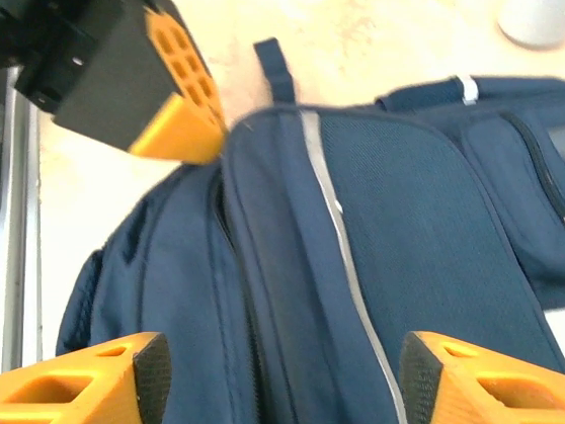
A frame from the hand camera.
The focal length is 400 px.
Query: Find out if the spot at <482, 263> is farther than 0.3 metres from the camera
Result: No
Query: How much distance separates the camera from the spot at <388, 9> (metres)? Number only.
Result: 0.441
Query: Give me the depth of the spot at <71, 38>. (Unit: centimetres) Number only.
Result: 15.2
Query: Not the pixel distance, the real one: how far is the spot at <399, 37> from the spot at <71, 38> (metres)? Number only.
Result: 0.358
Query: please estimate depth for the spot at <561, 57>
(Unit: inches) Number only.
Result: 15.8
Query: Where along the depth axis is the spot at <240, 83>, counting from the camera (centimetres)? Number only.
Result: 39.6
